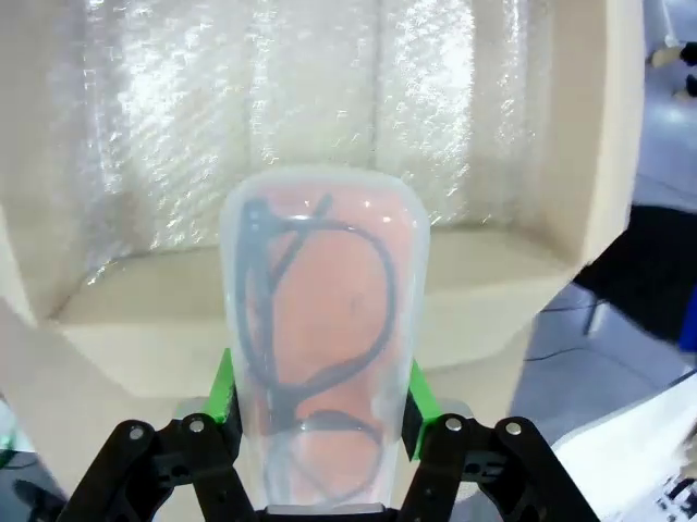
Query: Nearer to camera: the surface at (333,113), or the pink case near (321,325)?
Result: the pink case near (321,325)
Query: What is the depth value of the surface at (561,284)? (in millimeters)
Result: 255 mm
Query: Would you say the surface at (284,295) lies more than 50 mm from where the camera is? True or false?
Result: true
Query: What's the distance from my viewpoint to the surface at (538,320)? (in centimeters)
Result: 151.8 cm
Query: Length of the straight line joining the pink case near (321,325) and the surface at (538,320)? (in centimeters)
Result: 162.9 cm
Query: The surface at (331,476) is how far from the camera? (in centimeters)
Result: 13.0 cm
